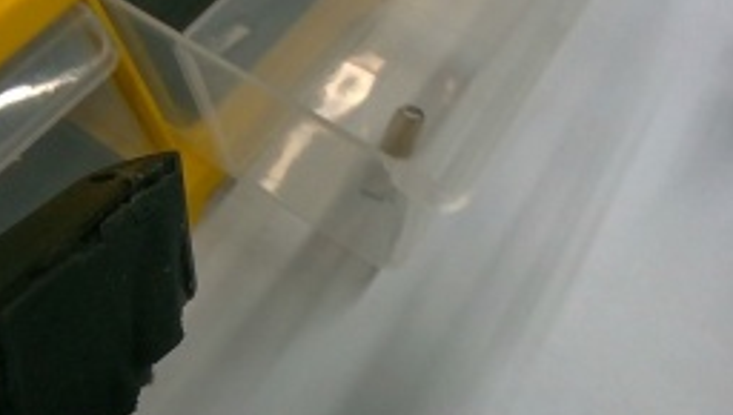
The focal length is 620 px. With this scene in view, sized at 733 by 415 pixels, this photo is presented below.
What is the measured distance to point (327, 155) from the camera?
0.16 metres

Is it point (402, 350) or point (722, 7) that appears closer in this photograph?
point (402, 350)

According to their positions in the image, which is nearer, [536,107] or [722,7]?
[536,107]

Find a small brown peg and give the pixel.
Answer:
(402, 127)

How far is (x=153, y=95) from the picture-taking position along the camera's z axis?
193mm

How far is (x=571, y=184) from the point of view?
248mm

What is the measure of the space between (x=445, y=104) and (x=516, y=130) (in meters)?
0.03

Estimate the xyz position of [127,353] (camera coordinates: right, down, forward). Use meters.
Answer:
(-0.028, 0.017, 0.078)

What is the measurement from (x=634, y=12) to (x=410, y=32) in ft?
0.37

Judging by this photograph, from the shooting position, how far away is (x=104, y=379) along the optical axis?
7.4 centimetres

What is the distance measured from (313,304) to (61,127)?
10.0 centimetres

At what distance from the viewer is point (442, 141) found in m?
0.14

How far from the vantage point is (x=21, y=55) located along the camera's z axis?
14.5 cm

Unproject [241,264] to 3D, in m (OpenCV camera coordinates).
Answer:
(-0.045, 0.020, 0.237)

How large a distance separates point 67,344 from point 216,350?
161 mm

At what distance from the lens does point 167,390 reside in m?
0.22

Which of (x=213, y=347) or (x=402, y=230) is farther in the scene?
(x=213, y=347)

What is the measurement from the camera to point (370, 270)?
235 mm
